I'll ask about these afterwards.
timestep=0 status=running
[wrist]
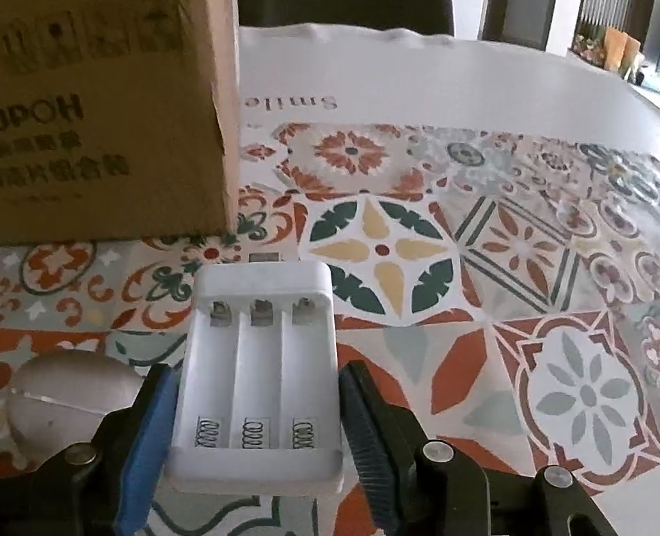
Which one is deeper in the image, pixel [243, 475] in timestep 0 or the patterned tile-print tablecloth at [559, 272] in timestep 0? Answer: The patterned tile-print tablecloth at [559, 272] in timestep 0.
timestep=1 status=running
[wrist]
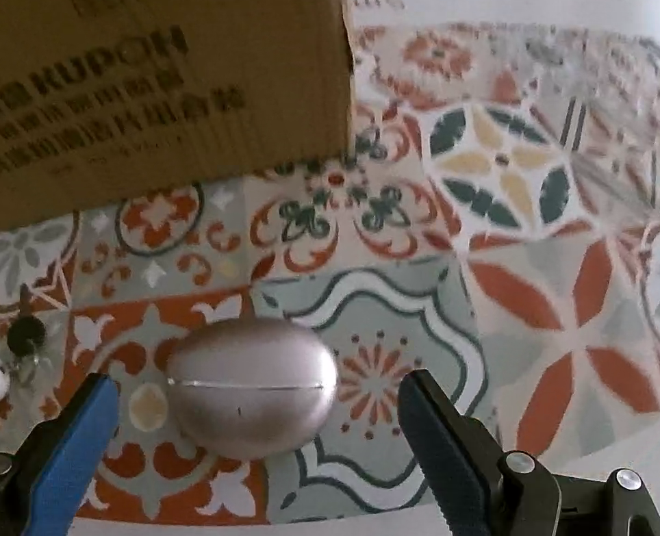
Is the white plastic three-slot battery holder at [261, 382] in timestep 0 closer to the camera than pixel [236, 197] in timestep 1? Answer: Yes.
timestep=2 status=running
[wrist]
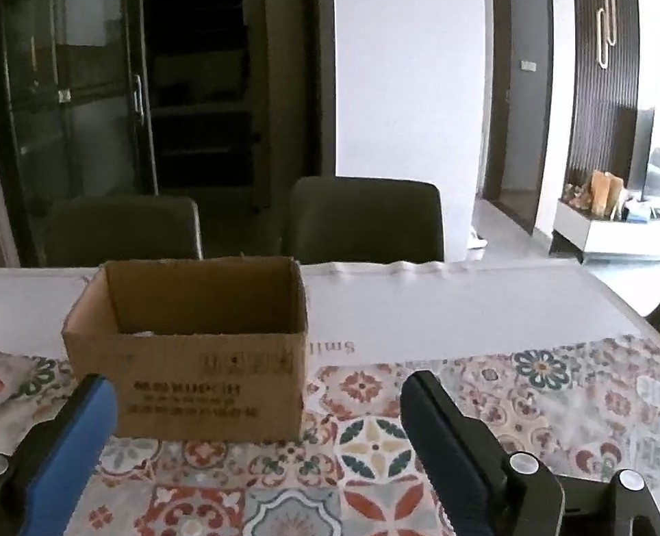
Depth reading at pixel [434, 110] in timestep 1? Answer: Around 0.225 meters.
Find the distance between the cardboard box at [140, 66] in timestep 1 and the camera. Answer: Around 0.132 meters.
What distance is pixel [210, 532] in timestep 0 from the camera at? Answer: Around 0.123 meters.
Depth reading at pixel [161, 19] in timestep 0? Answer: Around 0.128 meters.
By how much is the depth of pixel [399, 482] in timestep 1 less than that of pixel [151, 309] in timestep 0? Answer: 0.046 meters.
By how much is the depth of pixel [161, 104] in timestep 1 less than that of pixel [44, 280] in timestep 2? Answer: 0.538 meters.
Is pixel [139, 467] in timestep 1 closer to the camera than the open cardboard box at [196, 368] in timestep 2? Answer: Yes.
